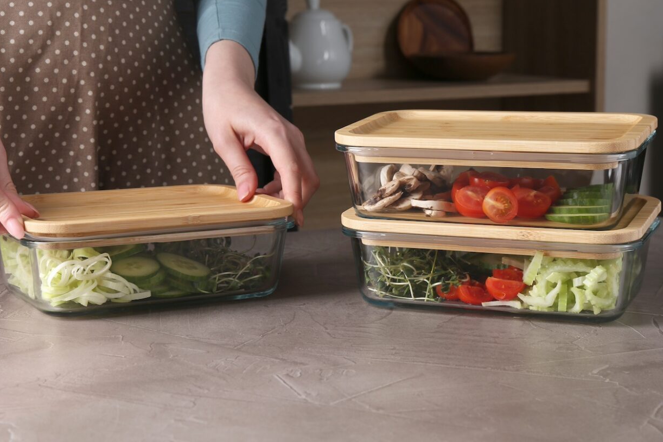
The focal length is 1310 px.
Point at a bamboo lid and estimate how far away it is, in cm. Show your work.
Position in the image: (499, 130)
Edges: (337, 130), (652, 130)
Apparent size = 652 - 337 = 315 px
Physical size ≈ 22.4 cm
Distance = focal length · physical size / apparent size = 1310 · 22.4 / 315 = 93.2 cm
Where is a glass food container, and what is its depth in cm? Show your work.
Position in the image: (495, 158)
Edges: (348, 166), (640, 166)
Apparent size = 640 - 348 = 292 px
Physical size ≈ 19.9 cm
Distance = focal length · physical size / apparent size = 1310 · 19.9 / 292 = 89.3 cm
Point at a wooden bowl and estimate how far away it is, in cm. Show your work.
Position in the image: (461, 64)
Edges: (413, 64), (512, 62)
Apparent size = √((512 - 413)² + (64 - 62)²) = 99 px
Physical size ≈ 15.9 cm
Distance = focal length · physical size / apparent size = 1310 · 15.9 / 99 = 210.4 cm
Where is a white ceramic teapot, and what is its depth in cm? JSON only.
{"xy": [318, 48], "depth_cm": 203.0}
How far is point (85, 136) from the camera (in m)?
1.212
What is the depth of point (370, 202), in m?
0.920
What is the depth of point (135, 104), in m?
1.245
